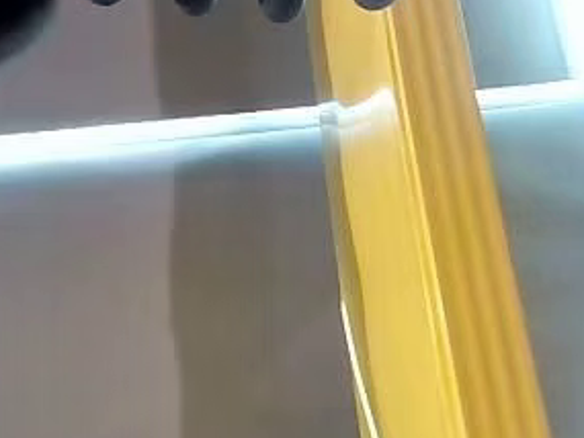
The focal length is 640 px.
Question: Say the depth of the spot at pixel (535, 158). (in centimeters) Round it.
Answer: Roughly 97 cm from the viewpoint.

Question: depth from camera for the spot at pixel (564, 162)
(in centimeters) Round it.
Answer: Somewhere near 97 cm.

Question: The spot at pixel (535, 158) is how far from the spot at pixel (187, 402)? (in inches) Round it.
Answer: Best guess: 24 in.

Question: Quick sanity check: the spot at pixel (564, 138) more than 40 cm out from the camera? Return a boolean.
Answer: true

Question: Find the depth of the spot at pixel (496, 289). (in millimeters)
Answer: 360 mm.

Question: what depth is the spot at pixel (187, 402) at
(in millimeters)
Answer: Estimated at 902 mm.

